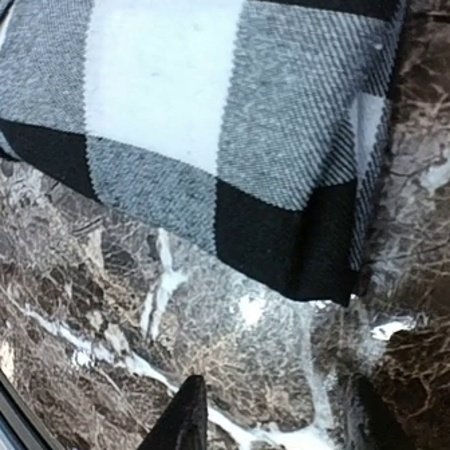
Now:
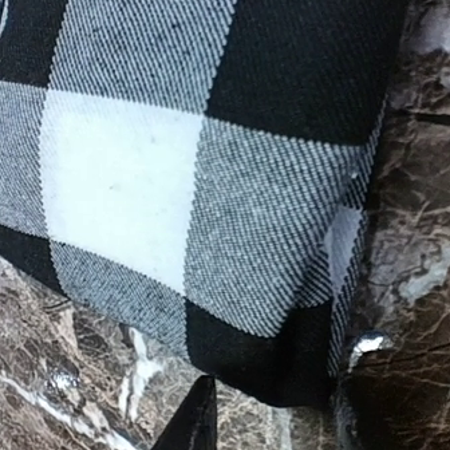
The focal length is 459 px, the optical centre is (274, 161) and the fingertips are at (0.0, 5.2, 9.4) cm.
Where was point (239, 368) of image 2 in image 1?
[265, 250]
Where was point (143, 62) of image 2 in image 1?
out of view
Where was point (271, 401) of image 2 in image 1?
[294, 293]
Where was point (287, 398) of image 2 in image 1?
[310, 287]
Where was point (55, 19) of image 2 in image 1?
out of view
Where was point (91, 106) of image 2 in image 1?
[140, 1]
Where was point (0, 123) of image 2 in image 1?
[49, 24]
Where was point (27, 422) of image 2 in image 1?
[47, 355]
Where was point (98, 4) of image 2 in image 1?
out of view
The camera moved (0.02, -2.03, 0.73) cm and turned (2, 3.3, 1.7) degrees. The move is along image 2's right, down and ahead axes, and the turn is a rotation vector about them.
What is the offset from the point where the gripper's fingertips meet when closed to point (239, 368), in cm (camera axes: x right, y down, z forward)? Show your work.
Match in image 1: (265, 250)
Lens distortion: too large to triangulate
Depth ≈ 8.5 cm
Right of the camera ≈ -0.7 cm
Down from the camera ≈ 4.1 cm
Offset = (right, down, depth) - fingertips = (-0.7, 4.1, 8.5) - (0.0, 5.2, 9.4) = (-0.7, -1.1, -0.9) cm
Between the fingers? maybe
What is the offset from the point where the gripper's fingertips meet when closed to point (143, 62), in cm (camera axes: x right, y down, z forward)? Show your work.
Match in image 1: out of view, so can't triangulate
Depth ≈ 8.3 cm
Right of the camera ≈ -2.5 cm
Down from the camera ≈ -1.9 cm
Offset = (right, down, depth) - fingertips = (-2.5, -1.9, 8.3) - (0.0, 5.2, 9.4) = (-2.5, -7.1, -1.1) cm
Between the fingers? no
